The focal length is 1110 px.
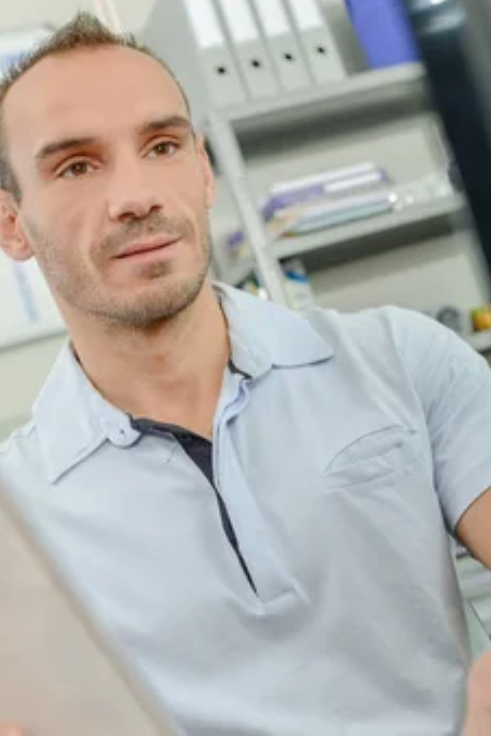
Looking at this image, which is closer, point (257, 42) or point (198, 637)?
point (198, 637)

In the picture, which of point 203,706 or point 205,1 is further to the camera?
point 205,1

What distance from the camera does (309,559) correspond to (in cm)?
110

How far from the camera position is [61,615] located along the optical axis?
506 mm

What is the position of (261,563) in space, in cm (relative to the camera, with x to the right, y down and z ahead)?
(2, 19, 106)

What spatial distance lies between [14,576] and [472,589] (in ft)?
4.75

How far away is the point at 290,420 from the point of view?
3.91 ft

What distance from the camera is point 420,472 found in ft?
3.82

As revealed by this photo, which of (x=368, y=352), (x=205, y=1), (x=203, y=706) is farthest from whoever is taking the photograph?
(x=205, y=1)

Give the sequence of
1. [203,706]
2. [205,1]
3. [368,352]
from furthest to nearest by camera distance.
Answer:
1. [205,1]
2. [368,352]
3. [203,706]

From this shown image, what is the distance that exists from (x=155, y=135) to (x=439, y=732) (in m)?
0.77

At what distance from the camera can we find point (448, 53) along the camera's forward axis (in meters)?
0.38

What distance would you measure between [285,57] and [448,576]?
1370 mm

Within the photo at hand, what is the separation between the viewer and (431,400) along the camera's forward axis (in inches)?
48.3

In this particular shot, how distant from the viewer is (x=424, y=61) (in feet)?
1.29

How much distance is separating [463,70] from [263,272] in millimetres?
1704

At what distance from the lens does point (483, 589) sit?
1888 mm

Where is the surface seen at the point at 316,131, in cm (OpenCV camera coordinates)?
(15, -51, 244)

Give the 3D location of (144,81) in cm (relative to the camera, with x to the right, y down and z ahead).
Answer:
(-12, -35, 137)

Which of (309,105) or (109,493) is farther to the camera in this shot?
(309,105)

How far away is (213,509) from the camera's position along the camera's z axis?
110cm

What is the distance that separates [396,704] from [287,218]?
1.25 meters

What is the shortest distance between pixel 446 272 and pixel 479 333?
12.3 inches
